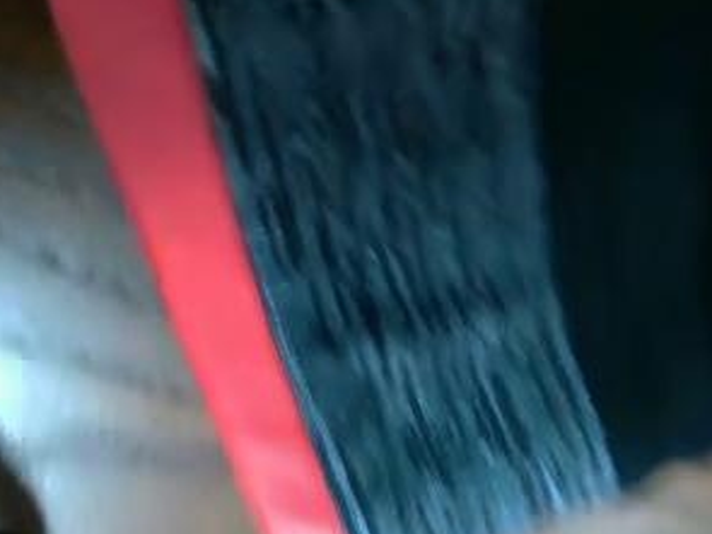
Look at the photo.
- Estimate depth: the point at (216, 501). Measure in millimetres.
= 106
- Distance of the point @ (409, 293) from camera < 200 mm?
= yes
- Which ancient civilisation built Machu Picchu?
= The Inca
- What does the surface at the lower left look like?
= A blurry, shiny brownish-grey surface
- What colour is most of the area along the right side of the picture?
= Black
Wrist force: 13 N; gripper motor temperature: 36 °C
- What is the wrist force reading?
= The wrist force reading is 13 N.
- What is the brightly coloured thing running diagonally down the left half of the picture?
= It is a smooth red strip.
